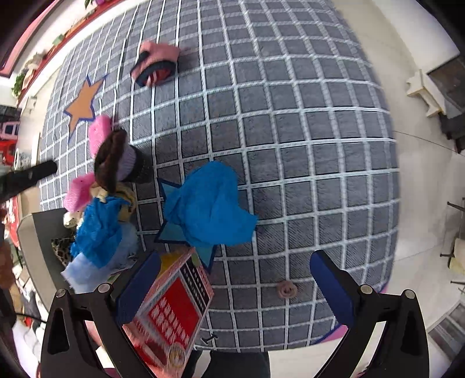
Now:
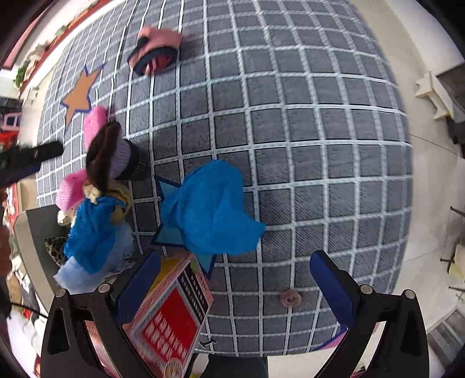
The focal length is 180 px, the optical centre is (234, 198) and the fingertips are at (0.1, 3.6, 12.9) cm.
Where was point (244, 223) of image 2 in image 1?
[240, 217]
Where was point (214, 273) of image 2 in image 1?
[214, 268]
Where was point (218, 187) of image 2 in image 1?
[215, 185]
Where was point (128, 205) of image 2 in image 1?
[133, 205]
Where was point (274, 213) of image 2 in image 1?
[267, 208]
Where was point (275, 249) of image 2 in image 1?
[269, 242]
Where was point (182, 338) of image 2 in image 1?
[185, 325]
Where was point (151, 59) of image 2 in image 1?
[152, 72]
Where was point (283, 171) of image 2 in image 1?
[273, 169]
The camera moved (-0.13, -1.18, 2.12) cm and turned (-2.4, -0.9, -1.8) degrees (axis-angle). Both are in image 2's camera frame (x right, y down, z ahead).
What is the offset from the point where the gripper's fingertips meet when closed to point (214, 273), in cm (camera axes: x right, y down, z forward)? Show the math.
In image 1: (214, 268)
Lens distortion: too large to triangulate
Estimated depth ≈ 20.7 cm
Right of the camera ≈ -2.4 cm
Down from the camera ≈ 9.2 cm
From the fingertips = (right, down, depth) - fingertips = (-2.4, 9.2, 20.7) - (0.1, 3.6, 12.9) = (-2.5, 5.6, 7.8) cm
Is that point where the fingertips would close? no
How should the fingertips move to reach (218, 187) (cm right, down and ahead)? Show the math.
In image 1: (215, 185)
Lens distortion: small
Corrected for the turn = (215, 185) rotated by (2.4, 0.9, 1.8) degrees = (218, 177)
Parallax in y = 177 - 187 = -10 px
Pixels from centre = 177 - 198 = -21 px
Depth = (focal length * move down - pixels from centre * move ahead) / parallax = (180 * (-1.18) - (-21) * 2.12) / (-10) = (-212.4 - (-44.52)) / (-10) = -167.88 / (-10) = 16.8 cm
Right of the camera = (x - centre x) * depth / focal length = (218 - 234) * 16.8 / 180 = -1.5 cm
Down from the camera = (y - centre y) * depth / focal length = (187 - 198) * 16.8 / 180 = -1.0 cm
From the fingertips = (right, down, depth) - fingertips = (-1.5, -1.0, 16.8) - (0.1, 3.6, 12.9) = (-1.6, -4.6, 3.9) cm
Is that point where the fingertips would close? no
